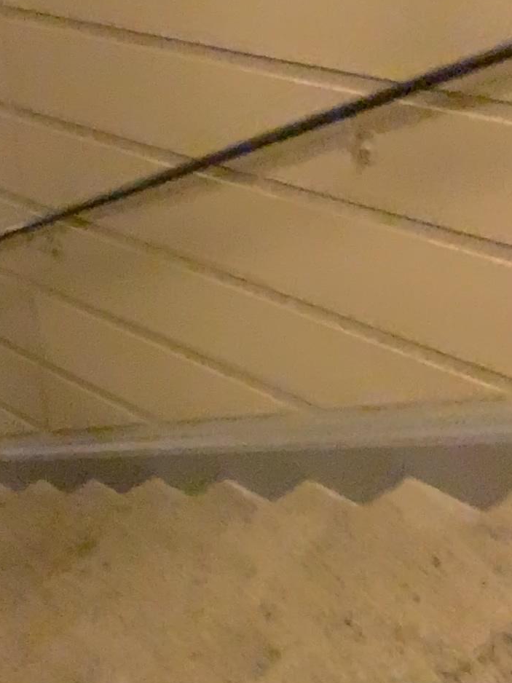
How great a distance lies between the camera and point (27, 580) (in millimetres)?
3176

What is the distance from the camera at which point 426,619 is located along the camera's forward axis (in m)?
2.24

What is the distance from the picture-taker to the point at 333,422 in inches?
122

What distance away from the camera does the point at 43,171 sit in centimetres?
367

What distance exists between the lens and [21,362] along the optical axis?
417 centimetres

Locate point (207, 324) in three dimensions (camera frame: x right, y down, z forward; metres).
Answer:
(-0.14, -0.05, 3.36)

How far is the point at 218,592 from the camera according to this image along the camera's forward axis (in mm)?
2665

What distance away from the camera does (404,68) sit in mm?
2596

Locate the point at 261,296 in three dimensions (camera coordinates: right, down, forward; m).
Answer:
(0.02, -0.12, 3.17)

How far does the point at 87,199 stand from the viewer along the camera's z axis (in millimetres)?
3563

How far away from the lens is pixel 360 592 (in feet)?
8.02
